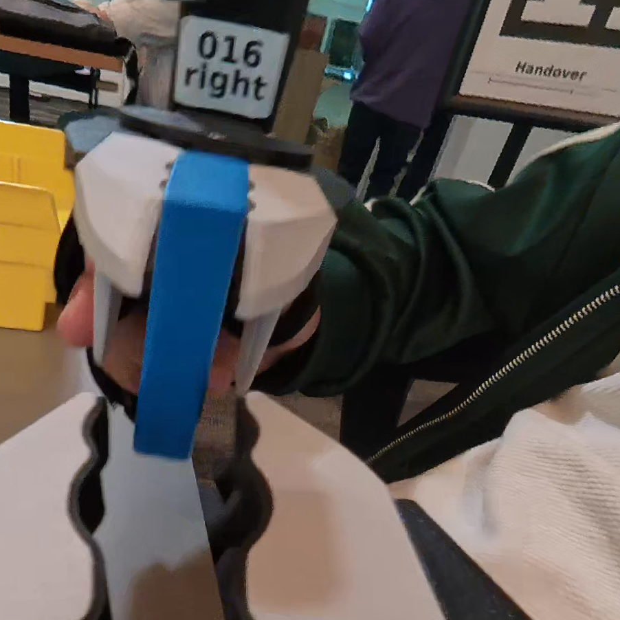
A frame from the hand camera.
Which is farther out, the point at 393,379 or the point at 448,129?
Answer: point at 448,129
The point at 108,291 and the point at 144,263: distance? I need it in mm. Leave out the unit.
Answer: 34
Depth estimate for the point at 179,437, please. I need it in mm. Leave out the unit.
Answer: 118
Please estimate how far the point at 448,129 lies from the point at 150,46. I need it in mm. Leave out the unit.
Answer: 1170
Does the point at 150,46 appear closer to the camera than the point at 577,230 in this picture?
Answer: No.
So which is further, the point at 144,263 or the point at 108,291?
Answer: point at 108,291
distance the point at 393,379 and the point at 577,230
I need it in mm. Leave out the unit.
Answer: 152
